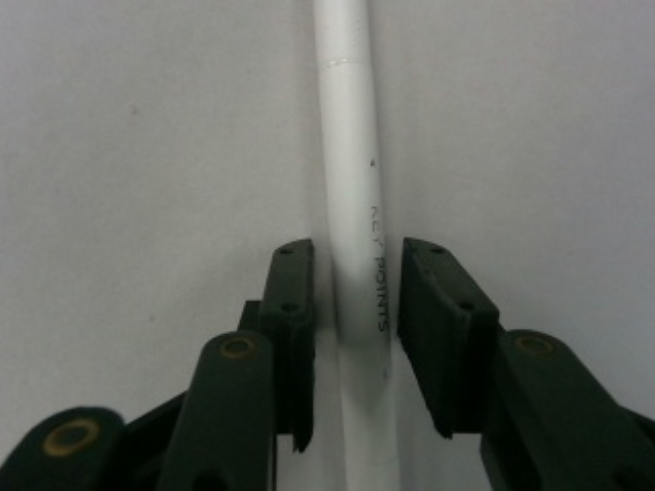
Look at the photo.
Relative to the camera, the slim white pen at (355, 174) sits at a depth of 9.4 cm.
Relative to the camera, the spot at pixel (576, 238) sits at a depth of 11.4 cm.
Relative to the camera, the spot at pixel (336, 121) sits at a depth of 10.3 cm.
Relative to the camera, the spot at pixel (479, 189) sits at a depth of 11.4 cm.
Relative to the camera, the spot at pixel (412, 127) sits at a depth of 11.4 cm.
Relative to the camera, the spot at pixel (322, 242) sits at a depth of 11.0 cm.
